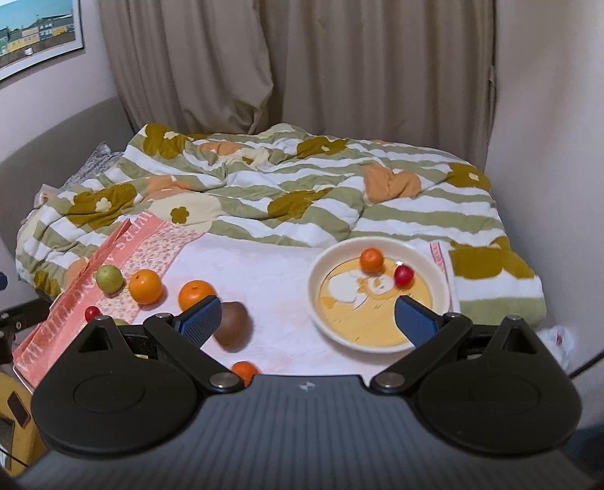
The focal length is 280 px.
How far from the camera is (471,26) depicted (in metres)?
0.877

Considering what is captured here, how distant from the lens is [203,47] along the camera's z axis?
1144 mm

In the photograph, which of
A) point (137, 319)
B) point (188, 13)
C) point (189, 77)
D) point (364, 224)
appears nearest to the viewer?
point (137, 319)

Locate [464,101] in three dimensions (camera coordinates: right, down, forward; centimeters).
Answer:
(79.4, -65.4, 114.4)

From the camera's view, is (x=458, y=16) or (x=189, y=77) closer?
(x=458, y=16)

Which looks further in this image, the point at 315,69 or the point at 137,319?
the point at 315,69

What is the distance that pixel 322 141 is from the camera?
4.230 feet

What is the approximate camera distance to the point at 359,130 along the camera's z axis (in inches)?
55.95

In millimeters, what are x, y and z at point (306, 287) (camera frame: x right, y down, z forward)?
(1, 73, 370)

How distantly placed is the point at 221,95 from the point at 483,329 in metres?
1.543

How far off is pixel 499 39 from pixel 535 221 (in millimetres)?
826

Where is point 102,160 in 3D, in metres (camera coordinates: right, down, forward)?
(-1.113, -0.391, 1.212)

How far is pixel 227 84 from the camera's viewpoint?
126.6 centimetres

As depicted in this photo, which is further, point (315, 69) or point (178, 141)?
point (315, 69)

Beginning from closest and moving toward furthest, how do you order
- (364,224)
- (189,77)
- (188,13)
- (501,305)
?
(501,305) < (364,224) < (188,13) < (189,77)

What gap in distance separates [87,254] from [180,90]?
101.5cm

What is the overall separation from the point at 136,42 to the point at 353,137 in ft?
4.645

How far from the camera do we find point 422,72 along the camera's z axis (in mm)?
1119

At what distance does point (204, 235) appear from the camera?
565 millimetres

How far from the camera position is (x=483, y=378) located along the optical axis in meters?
0.050

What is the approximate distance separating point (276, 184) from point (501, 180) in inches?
37.95

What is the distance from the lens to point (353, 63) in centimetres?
118.7

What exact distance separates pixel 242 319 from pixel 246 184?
0.736 m
